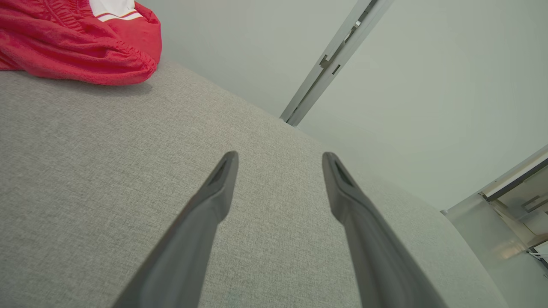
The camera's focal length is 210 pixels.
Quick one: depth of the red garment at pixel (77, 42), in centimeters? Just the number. 21.2
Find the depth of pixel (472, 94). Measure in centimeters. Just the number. 69.9
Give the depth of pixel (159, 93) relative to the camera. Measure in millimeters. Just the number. 297
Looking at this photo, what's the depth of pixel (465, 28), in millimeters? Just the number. 581
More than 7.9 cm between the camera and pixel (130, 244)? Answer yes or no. yes
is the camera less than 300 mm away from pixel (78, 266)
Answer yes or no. yes
